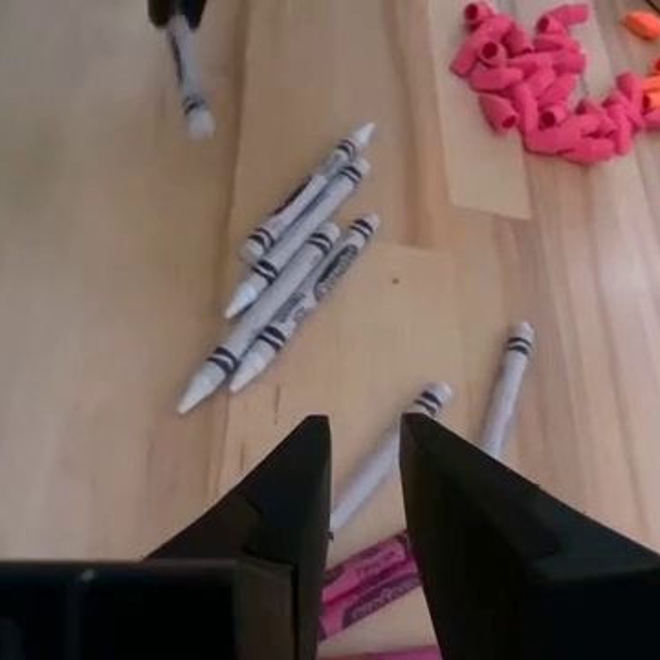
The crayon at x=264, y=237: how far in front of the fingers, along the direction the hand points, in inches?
4.7 in
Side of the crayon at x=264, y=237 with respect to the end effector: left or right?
left
